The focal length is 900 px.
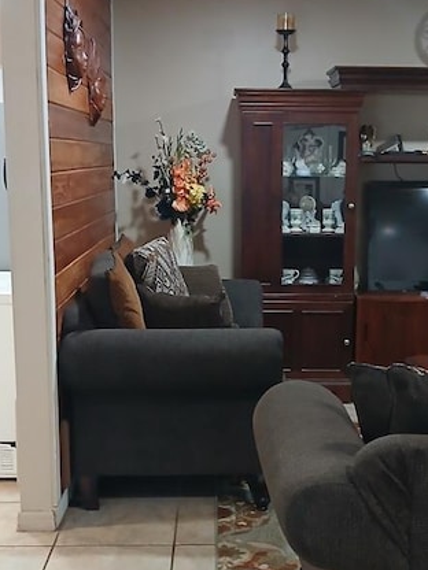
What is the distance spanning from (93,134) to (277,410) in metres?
2.60

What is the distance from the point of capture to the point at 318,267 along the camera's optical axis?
526cm

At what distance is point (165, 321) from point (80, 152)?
95 cm

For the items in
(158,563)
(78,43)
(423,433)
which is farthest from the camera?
(78,43)

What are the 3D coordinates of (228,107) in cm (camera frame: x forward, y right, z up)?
(552, 9, 106)

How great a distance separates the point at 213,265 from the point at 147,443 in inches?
75.9

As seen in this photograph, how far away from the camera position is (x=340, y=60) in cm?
545

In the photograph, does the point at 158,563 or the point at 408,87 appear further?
the point at 408,87

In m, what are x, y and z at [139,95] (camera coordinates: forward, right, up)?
(5.52, -0.44, 1.13)

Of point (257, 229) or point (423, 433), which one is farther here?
point (257, 229)

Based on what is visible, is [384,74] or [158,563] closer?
[158,563]

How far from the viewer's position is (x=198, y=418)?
138 inches

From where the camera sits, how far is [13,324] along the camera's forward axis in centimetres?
341

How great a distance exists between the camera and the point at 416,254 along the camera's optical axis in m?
5.40

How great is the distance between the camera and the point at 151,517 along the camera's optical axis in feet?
11.4

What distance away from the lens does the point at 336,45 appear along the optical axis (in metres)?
5.45

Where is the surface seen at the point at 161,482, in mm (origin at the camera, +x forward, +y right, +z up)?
(3882, -230, -862)

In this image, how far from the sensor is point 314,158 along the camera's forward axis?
5207 mm

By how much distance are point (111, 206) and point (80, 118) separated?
1.26 metres

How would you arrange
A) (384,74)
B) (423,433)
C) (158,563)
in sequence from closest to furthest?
(423,433) < (158,563) < (384,74)

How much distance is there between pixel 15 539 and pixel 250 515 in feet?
2.93

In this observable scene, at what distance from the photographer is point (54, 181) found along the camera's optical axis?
3.41 metres

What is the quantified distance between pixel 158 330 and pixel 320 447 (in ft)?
5.04
